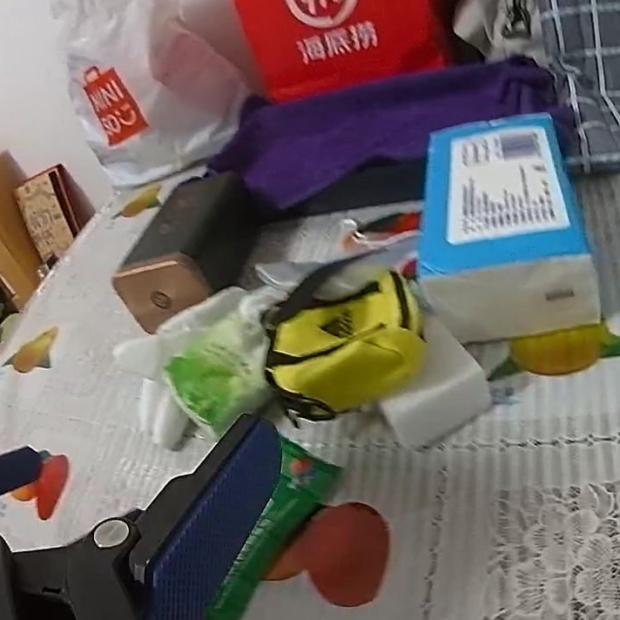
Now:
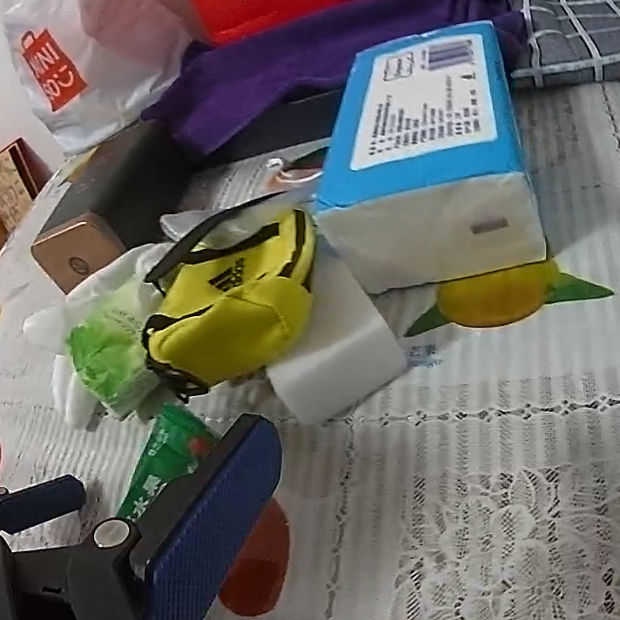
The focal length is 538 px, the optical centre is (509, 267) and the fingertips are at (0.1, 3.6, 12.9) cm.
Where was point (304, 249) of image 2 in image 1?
[409, 306]
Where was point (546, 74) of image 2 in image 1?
[593, 163]
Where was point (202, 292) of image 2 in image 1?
[314, 336]
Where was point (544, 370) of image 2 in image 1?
[603, 409]
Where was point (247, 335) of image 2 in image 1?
[373, 374]
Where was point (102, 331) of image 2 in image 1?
[203, 363]
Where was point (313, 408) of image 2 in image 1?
[416, 436]
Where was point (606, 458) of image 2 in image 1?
out of view
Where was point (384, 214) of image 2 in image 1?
[477, 282]
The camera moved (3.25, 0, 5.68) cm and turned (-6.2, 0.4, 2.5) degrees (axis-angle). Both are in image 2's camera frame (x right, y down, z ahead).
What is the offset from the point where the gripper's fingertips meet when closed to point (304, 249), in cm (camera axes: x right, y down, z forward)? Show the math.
Match in image 1: (409, 306)
Lens distortion: too large to triangulate
Depth ≈ 21.0 cm
Right of the camera ≈ -8.4 cm
Down from the camera ≈ -0.7 cm
From the fingertips = (right, down, depth) − fingertips = (-8.4, -0.7, 21.0) − (0.1, 3.6, 12.9) = (-8.5, -4.3, 8.1) cm
Between the fingers? no
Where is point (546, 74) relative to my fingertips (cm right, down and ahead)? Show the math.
Match in image 1: (593, 163)
Lens distortion: small
Without the rotation = (593, 163) rotated by (6.2, -0.4, -2.5) degrees = (585, 98)
Disparity in x = 585 − 546 = 39 px
Pixels from centre = 585 − 509 = 76 px
Depth = (focal length × move right − pixels from centre × move ahead) ÷ disparity = (538 × 3.25 − 76 × 5.68) ÷ 39 = (1748.5 − 431.68) ÷ 39 = 1316.82 ÷ 39 = 33.8 cm
Right of the camera ≈ 2.4 cm
Down from the camera ≈ -12.7 cm
From the fingertips = (right, down, depth) − fingertips = (2.4, -12.7, 33.8) − (0.1, 3.6, 12.9) = (2.3, -16.3, 20.9) cm
Between the fingers? no
